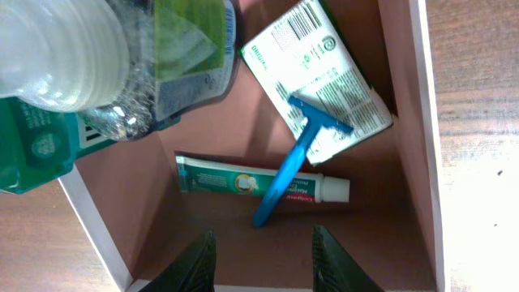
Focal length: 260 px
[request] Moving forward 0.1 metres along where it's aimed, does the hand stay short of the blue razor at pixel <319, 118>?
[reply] no
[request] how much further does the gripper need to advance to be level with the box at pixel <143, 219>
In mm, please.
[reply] 89 millimetres
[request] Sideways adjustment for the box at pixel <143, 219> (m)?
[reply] 0.089 metres to the left
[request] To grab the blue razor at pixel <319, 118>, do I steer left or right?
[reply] right
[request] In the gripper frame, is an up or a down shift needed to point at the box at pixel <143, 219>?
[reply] down
